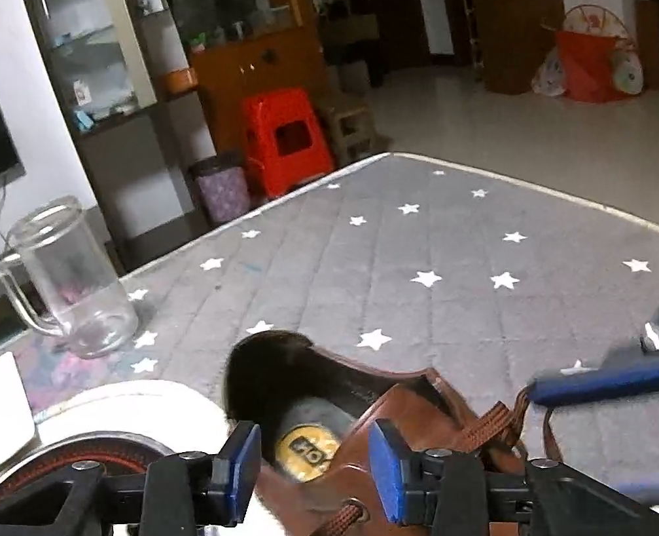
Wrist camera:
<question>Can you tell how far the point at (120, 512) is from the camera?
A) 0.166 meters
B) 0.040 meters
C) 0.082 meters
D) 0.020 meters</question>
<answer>C</answer>
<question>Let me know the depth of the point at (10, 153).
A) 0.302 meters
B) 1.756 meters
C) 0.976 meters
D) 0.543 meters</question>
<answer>B</answer>
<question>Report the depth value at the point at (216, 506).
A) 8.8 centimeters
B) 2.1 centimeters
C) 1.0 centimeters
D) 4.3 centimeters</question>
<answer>A</answer>
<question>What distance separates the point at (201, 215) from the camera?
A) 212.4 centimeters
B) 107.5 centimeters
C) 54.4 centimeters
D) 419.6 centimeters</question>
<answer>A</answer>
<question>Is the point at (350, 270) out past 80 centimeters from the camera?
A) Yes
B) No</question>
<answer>B</answer>
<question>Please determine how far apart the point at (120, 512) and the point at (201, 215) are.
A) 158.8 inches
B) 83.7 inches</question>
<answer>B</answer>
